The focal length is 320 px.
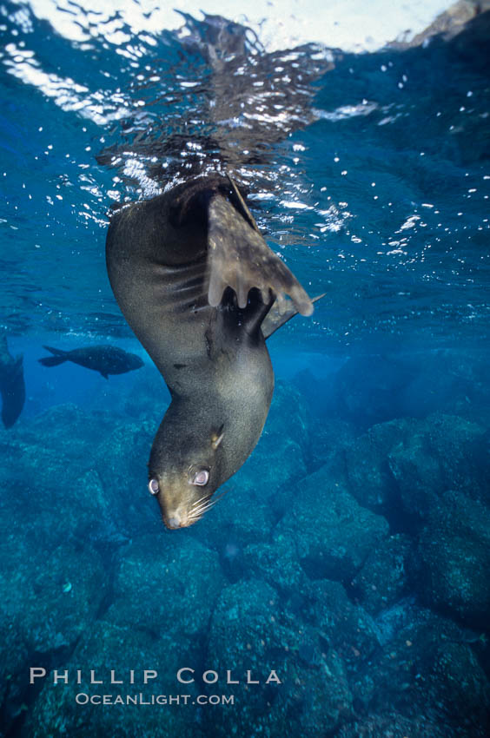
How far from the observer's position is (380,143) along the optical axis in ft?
17.1

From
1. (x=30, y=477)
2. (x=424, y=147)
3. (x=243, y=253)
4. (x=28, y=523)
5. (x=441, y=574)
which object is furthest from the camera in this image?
(x=30, y=477)

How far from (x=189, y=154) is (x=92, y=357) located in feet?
20.2

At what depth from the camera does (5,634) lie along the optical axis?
22.1 feet

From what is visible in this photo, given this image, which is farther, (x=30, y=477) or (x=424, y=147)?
(x=30, y=477)

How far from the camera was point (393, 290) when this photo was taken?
1359 cm

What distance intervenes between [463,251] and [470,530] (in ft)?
26.4

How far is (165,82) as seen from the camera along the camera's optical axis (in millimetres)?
3877

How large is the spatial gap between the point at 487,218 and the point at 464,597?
926cm

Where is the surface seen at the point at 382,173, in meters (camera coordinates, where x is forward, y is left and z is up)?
(6.05, -2.61, 3.72)

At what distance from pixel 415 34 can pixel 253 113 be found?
189cm

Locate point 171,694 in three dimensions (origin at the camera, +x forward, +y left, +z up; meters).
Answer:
(6.25, 1.44, -6.37)

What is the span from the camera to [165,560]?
10062 millimetres

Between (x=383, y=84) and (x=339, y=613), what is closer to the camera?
(x=383, y=84)

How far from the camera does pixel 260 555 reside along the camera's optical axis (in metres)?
10.7

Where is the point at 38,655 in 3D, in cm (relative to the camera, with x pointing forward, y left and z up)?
(689, 445, -618)

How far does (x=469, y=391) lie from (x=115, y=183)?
85.3ft

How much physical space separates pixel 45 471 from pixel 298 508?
10.6 m

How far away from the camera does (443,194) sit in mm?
6664

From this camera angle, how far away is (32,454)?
14.5 metres

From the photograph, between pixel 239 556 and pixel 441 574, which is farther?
pixel 239 556

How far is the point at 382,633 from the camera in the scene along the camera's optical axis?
8844 mm

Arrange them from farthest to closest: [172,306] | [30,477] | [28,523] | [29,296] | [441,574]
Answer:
1. [29,296]
2. [30,477]
3. [28,523]
4. [441,574]
5. [172,306]
